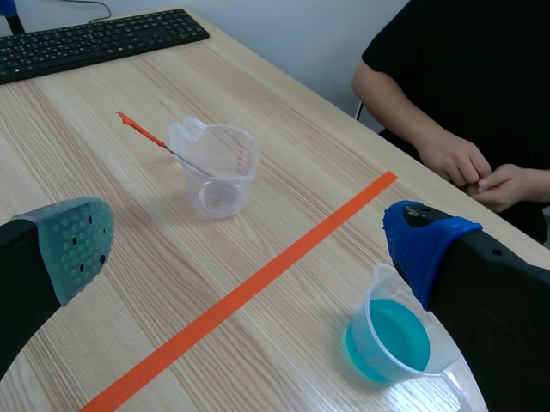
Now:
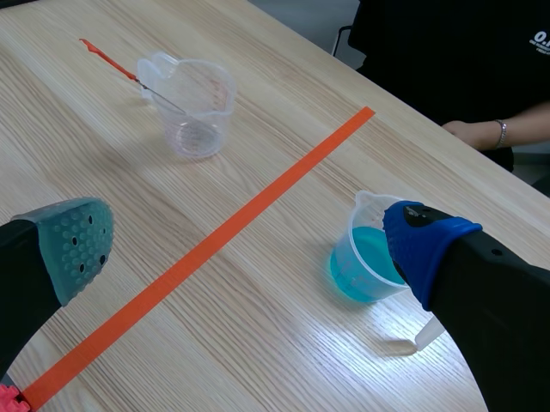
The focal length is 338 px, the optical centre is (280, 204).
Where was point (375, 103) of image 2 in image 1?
[397, 168]
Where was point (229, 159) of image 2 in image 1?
[248, 219]
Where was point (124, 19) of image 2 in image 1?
[162, 82]
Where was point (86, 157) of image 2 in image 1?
[112, 211]
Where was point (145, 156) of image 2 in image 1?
[168, 213]
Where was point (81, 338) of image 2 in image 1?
[83, 402]
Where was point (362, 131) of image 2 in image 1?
[383, 196]
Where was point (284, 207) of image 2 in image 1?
[301, 272]
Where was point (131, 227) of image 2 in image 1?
[146, 285]
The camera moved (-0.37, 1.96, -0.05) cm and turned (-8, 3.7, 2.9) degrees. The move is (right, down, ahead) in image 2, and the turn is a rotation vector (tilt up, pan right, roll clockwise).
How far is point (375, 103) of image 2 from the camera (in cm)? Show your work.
In image 1: (397, 168)
Lens distortion: small
Without the rotation = (397, 168) rotated by (8, -3.7, -2.9) degrees = (373, 115)
Shift in y = 115 − 103 = 12 px
Pixels from centre = 115 − 204 = -89 px
Depth = (focal length × move down − pixels from centre × move ahead) ÷ shift = (338 × 1.96 − (-89) × (-0.05)) ÷ 12 = (662.48 − 4.45) ÷ 12 = 658.03 ÷ 12 = 54.8 cm
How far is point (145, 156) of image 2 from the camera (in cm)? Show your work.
In image 1: (168, 213)
Lens distortion: small
Without the rotation = (168, 213) rotated by (8, -3.7, -2.9) degrees = (142, 172)
Shift in y = 172 − 156 = 16 px
Pixels from centre = 172 − 204 = -32 px
Depth = (focal length × move down − pixels from centre × move ahead) ÷ shift = (338 × 1.96 − (-32) × (-0.05)) ÷ 16 = (662.48 − 1.6) ÷ 16 = 660.88 ÷ 16 = 41.3 cm
